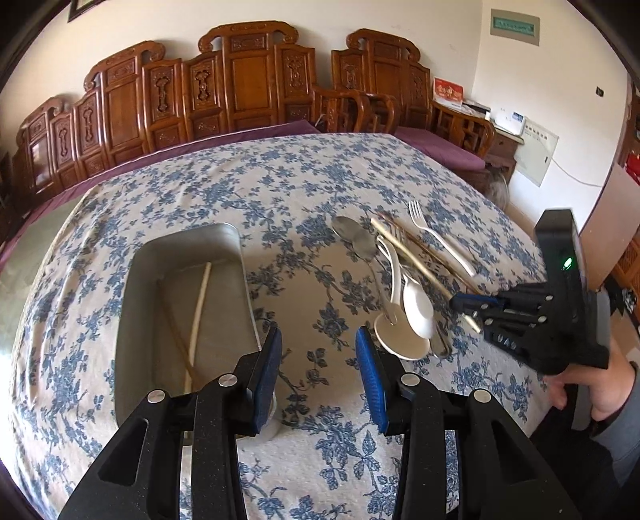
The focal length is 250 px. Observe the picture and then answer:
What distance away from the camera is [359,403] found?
0.178 metres

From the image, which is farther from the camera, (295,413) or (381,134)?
(381,134)

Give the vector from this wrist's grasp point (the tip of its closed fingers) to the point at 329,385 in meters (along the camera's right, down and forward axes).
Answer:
(0.008, 0.059, 0.058)

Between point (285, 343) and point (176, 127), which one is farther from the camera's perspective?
point (176, 127)

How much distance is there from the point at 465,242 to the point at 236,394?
0.371m

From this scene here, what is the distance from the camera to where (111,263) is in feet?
0.879

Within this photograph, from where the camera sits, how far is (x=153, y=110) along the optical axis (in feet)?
2.716

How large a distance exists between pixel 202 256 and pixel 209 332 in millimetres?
94

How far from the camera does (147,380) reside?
165mm

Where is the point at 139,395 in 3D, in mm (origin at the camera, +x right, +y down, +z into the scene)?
(-147, 100, 141)

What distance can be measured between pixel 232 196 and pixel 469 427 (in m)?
0.418

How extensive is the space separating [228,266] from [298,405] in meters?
0.170

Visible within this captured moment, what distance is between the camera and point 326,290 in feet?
0.847

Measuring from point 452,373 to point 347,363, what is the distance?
103 mm

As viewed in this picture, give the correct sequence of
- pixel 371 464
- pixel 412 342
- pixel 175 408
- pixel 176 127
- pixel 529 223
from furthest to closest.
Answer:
1. pixel 529 223
2. pixel 176 127
3. pixel 412 342
4. pixel 371 464
5. pixel 175 408

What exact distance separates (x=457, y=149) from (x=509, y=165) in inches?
26.78

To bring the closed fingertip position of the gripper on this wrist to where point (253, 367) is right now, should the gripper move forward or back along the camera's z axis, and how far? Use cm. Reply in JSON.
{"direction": "back", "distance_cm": 4.3}

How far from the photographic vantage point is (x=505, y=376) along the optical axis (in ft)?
0.612

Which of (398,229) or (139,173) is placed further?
(139,173)

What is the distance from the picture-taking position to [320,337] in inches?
8.68

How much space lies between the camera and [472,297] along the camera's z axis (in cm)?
22.0

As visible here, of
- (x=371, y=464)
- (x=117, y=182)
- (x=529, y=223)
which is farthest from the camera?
(x=529, y=223)

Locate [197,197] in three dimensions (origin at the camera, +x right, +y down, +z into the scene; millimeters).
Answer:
(-218, -133, 384)

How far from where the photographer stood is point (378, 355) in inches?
3.74

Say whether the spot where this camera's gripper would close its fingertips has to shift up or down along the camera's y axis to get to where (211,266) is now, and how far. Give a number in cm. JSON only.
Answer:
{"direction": "up", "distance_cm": 4.1}

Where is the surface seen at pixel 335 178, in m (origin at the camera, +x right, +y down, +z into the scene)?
(0.029, -0.177, 0.440)

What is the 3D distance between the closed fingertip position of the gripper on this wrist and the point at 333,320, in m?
0.105
